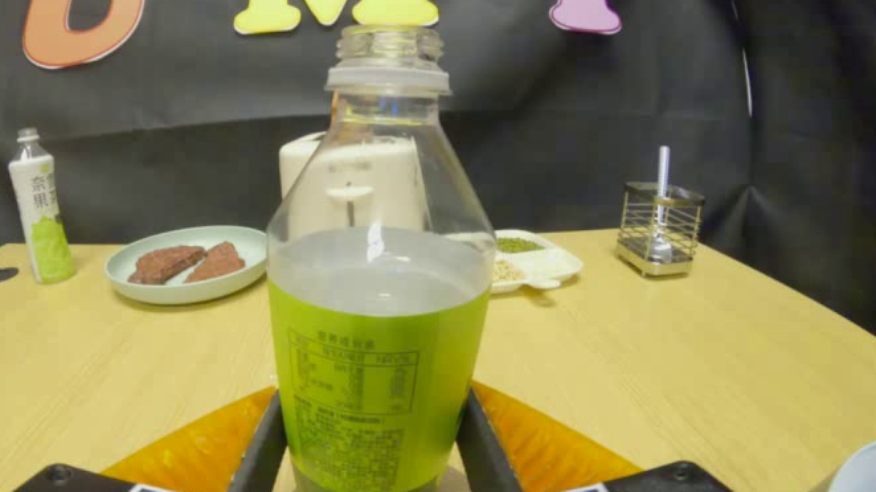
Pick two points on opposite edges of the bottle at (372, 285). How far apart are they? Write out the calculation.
Physical size ≈ 5.0 cm
Edge pixels: (269, 285), (490, 285)
Apparent size = 490 - 269 = 221 px
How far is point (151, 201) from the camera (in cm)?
62.0
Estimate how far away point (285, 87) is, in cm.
61.3
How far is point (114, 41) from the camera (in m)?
0.550
